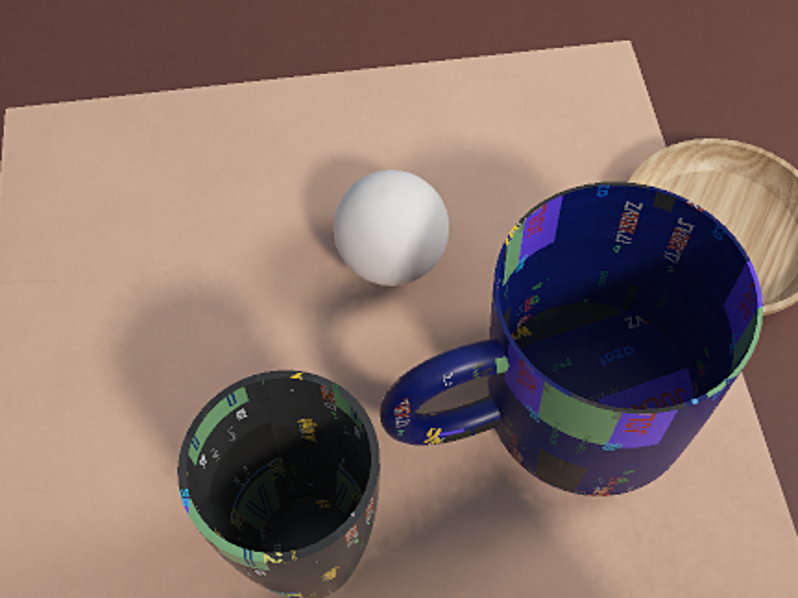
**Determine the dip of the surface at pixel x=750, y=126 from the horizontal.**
About 0°.

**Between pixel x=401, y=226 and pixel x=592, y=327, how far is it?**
About 0.075 meters.

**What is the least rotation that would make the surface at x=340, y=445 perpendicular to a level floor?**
About 6°.

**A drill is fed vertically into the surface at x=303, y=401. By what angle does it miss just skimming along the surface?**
About 3°.

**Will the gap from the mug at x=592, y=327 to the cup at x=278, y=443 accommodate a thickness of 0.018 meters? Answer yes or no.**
No.

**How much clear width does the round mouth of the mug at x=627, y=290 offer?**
About 0.071 meters.

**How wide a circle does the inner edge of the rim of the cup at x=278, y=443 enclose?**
About 0.045 meters.

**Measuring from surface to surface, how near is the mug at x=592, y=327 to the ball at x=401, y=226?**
About 0.031 meters.

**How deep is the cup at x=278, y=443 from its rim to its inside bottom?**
About 0.070 meters.

